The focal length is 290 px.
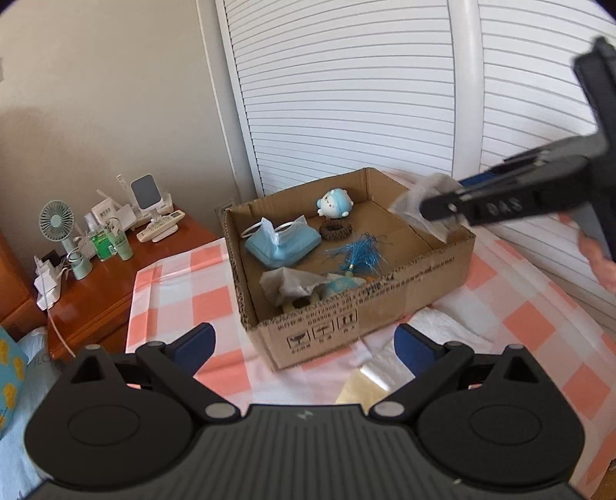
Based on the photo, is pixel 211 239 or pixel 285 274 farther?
pixel 211 239

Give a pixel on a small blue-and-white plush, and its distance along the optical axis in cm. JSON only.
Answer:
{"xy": [334, 203], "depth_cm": 42.8}

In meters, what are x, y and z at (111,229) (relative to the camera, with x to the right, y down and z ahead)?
(-0.441, -0.068, 0.546)

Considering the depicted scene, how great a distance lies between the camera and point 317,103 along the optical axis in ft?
2.09

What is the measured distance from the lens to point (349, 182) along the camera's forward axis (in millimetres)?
463

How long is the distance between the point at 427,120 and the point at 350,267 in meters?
0.35

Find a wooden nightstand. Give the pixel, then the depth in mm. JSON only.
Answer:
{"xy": [100, 285], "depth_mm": 536}

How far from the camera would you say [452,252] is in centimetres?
26.2

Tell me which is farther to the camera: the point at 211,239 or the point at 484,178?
the point at 211,239

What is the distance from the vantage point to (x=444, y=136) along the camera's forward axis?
45.5 cm

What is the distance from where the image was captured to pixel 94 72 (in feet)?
1.73

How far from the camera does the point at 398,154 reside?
0.56m

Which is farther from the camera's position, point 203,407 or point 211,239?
point 211,239

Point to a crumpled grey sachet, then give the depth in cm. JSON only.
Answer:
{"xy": [286, 285], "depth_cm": 29.0}

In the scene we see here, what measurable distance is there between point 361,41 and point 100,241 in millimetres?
748

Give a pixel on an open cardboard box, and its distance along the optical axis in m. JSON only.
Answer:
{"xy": [385, 304], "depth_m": 0.267}

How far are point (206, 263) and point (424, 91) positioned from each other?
0.49 m

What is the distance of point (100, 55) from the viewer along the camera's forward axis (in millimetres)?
513

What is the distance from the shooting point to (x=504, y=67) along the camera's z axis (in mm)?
272

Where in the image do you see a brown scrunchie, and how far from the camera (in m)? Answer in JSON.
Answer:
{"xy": [336, 230], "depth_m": 0.404}

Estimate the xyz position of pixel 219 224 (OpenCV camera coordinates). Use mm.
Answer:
(-326, -133, 1070)

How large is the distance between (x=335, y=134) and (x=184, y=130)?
0.51m
